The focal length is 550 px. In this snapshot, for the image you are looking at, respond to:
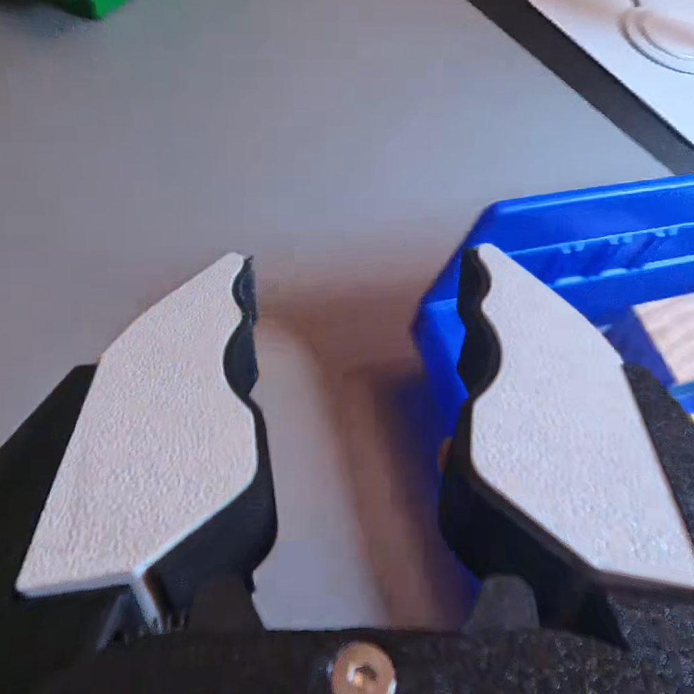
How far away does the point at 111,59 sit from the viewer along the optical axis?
332 mm

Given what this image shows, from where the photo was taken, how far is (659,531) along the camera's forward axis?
0.07 meters

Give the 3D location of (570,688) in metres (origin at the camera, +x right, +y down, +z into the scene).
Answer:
(0.020, 0.030, 0.052)

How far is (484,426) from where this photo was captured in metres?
0.08

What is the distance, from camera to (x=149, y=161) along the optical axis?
0.30 meters

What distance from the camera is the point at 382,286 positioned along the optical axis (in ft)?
0.94

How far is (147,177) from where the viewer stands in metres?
0.30

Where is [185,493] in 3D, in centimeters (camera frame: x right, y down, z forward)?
(-2.1, 1.8, 7.3)

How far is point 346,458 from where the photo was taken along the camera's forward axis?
0.807 ft

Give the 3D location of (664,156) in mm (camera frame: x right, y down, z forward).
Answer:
(217, -133, 359)

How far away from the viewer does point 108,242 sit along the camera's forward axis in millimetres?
277

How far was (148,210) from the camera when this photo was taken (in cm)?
28.8

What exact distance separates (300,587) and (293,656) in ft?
0.59
